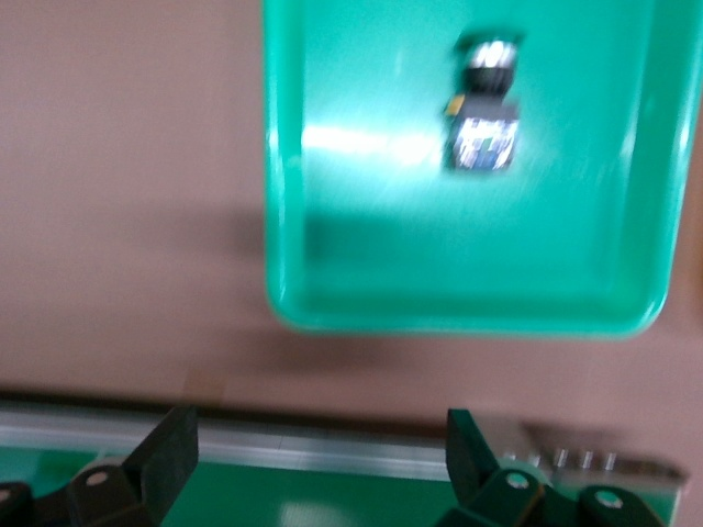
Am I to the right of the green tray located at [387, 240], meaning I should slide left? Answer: Nope
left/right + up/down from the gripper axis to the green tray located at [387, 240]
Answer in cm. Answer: Right by 3.4 cm / up by 6.1 cm
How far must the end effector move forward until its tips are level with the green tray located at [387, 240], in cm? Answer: Roughly 13.0 cm
